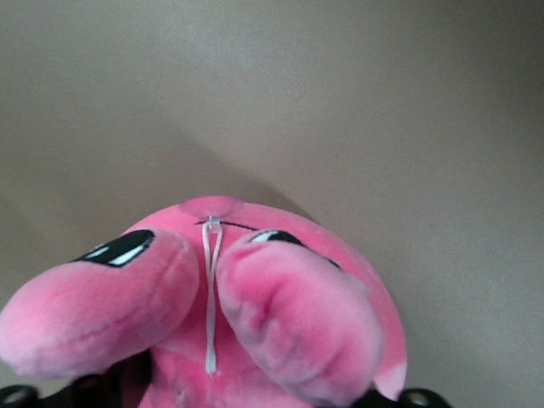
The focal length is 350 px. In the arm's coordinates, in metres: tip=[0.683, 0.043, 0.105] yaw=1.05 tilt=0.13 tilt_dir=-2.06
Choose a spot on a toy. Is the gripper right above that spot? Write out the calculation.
Toy: at (266, 322)
Where the gripper would land: (232, 348)
Gap right in the picture ≈ 0.021 m
Gap up in the picture ≈ 0.033 m
Picture right, in the arm's axes = (cos(yaw), sin(yaw)) = (cos(1.05), sin(1.05)) = (0.498, 0.867)
Picture up, in the arm's axes = (-sin(yaw), cos(yaw)) = (-0.867, 0.498)
Move = gap right × picture right + gap up × picture up = 0.021 × (0.498, 0.867) + 0.033 × (-0.867, 0.498) = (-0.018, 0.035) m
Goal = tip + move = (0.683, 0.043) + (-0.018, 0.035) = (0.665, 0.078) m
Distance to move = √((-0.018)² + 0.035²) = 0.039 m
Lined up (within 0.02 m)? 0.039 ≥ 0.02, so no
